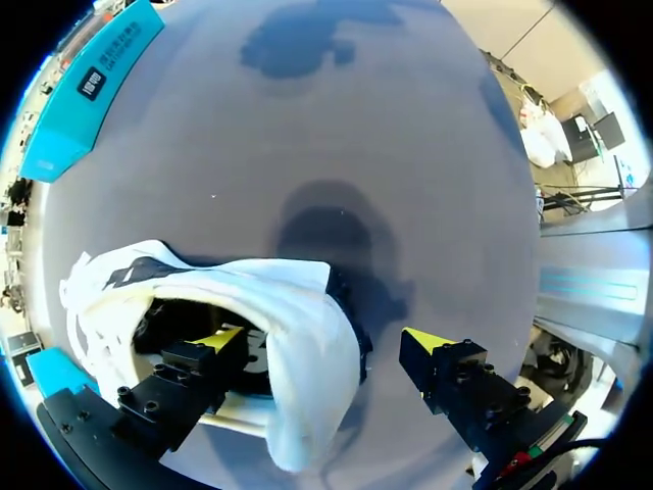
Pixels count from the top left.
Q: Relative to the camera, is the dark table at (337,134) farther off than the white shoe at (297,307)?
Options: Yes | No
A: Yes
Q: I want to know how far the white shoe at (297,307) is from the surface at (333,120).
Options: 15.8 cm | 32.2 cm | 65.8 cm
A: 15.8 cm
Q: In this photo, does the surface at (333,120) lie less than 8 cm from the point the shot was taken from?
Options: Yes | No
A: No
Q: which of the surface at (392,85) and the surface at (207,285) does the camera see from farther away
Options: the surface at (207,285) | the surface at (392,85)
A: the surface at (392,85)
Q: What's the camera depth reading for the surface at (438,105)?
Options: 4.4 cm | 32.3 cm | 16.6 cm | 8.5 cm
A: 16.6 cm
